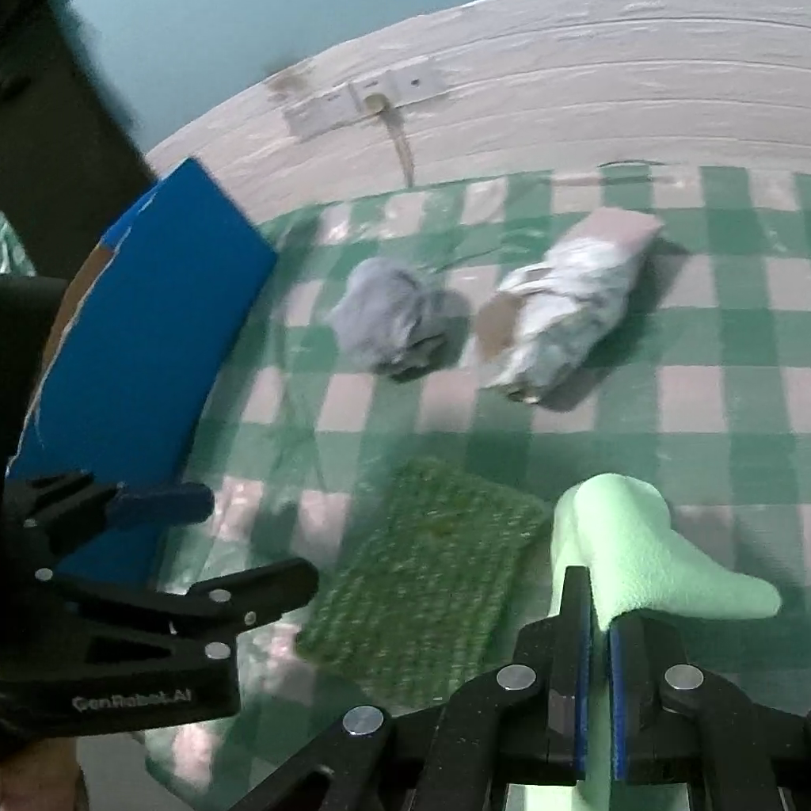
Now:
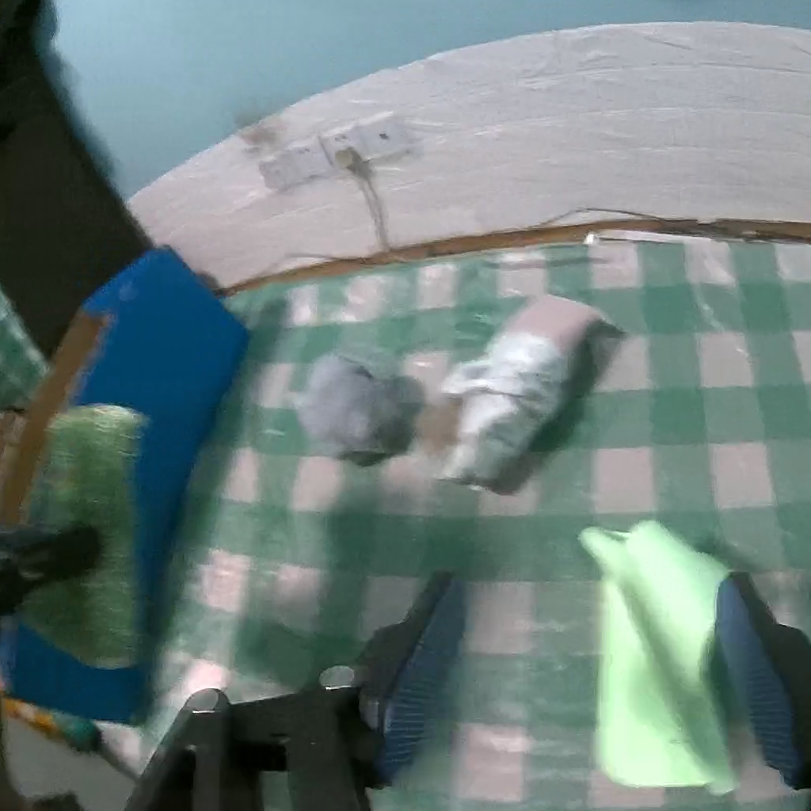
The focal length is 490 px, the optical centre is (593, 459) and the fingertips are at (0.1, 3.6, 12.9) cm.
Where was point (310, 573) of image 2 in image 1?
[334, 499]
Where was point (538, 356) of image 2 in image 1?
[602, 260]
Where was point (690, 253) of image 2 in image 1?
[753, 179]
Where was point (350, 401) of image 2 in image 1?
[390, 306]
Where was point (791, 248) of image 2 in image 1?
out of view
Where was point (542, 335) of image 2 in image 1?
[607, 240]
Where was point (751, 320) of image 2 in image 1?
out of view
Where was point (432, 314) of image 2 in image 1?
[478, 229]
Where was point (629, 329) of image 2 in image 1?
[692, 249]
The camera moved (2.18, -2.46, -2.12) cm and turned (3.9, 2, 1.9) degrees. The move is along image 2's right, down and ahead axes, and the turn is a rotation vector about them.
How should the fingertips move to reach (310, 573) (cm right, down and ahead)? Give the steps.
In image 1: (334, 499)
Lens distortion: too large to triangulate
Estimated depth ≈ 23.1 cm
Right of the camera ≈ -15.5 cm
Down from the camera ≈ 6.3 cm
From the fingertips = (right, down, depth) − fingertips = (-15.5, 6.3, 23.1) − (0.1, 3.6, 12.9) = (-15.6, 2.7, 10.2) cm
Would closing now pinch that exact spot? no
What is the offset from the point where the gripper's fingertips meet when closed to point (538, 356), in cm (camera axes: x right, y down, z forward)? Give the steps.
In image 1: (602, 260)
Lens distortion: too large to triangulate
Estimated depth ≈ 23.4 cm
Right of the camera = (x − centre x) × depth ÷ focal length = (538 − 593) × 23.4 ÷ 490 = -2.6 cm
Down from the camera = (y − centre y) × depth ÷ focal length = (356 − 459) × 23.4 ÷ 490 = -4.9 cm
From the fingertips = (right, down, depth) − fingertips = (-2.6, -4.9, 23.4) − (0.1, 3.6, 12.9) = (-2.7, -8.5, 10.5) cm
Would closing now pinch that exact spot? no
